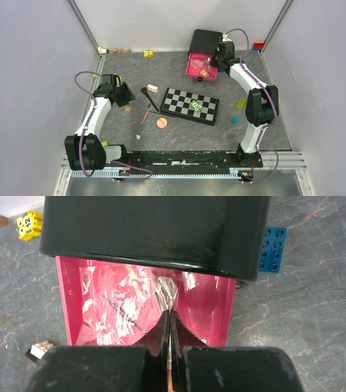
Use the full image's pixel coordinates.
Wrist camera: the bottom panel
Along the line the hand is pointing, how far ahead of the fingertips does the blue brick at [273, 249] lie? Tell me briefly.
Approx. 4.9 in.
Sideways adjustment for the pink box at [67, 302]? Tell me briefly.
Something like 4.5 in to the left.
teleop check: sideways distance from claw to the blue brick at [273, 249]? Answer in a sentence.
My estimate is 5.7 in to the right.
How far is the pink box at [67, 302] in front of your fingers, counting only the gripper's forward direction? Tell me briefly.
1.3 in.
